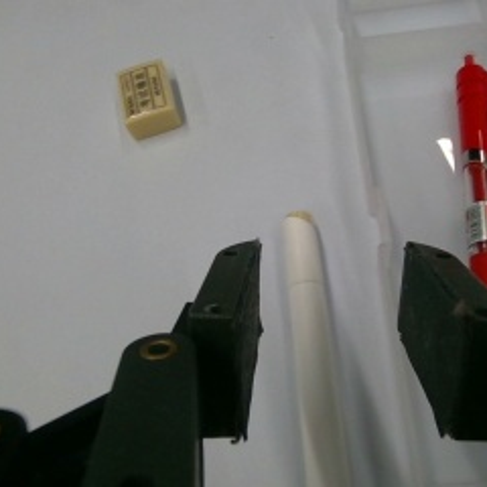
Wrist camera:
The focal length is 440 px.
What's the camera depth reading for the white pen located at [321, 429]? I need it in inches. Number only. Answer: 5.4
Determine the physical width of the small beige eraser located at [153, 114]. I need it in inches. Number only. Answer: 0.9
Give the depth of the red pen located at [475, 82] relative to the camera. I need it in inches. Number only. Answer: 7.0
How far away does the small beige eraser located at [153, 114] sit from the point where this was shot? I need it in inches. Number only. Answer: 7.5
